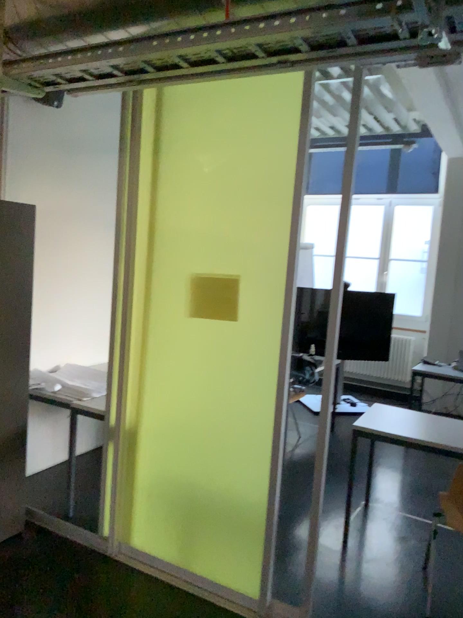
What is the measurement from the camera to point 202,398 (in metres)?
2.55

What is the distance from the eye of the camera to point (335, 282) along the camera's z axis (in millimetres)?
2223

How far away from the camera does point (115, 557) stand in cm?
277

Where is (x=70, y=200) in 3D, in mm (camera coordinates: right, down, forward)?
(-1211, -767, 3857)

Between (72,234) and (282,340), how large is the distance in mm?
2261

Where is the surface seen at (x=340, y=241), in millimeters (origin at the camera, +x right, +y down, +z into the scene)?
(469, -260, 2193)

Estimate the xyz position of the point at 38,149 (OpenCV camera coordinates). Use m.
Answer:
(-1.31, -1.04, 3.50)

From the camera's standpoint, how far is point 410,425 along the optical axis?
3172mm

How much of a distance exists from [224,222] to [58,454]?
8.23ft

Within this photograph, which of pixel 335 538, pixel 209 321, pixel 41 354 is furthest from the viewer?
pixel 41 354

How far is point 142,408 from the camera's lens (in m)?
2.75

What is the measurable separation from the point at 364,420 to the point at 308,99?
6.68 feet

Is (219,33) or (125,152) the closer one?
(219,33)

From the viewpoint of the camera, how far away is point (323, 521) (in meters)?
3.35

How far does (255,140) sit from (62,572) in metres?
2.37

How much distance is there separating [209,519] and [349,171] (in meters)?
1.79

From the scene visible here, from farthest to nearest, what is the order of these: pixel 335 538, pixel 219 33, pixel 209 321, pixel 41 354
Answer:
pixel 41 354, pixel 335 538, pixel 209 321, pixel 219 33

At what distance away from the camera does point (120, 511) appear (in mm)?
2801

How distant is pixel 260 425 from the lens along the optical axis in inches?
94.0

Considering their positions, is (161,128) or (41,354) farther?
(41,354)

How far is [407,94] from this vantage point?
12.8 feet

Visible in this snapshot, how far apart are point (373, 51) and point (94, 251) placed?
3155 millimetres

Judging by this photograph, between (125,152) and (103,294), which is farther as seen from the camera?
(103,294)
